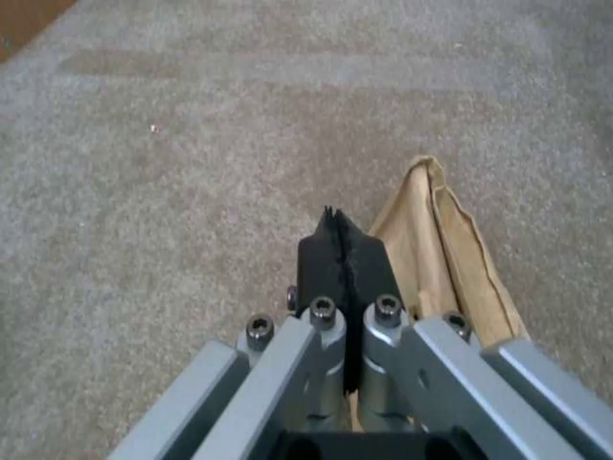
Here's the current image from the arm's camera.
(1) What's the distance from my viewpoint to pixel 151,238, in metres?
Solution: roughly 0.242 m
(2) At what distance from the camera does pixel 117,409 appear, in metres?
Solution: roughly 0.180 m
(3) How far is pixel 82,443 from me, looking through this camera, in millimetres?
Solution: roughly 172 mm
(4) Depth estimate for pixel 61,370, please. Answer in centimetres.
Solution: roughly 19.3 cm
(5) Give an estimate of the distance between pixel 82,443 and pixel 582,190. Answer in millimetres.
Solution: roughly 365 mm
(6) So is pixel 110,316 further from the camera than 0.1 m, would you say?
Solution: yes
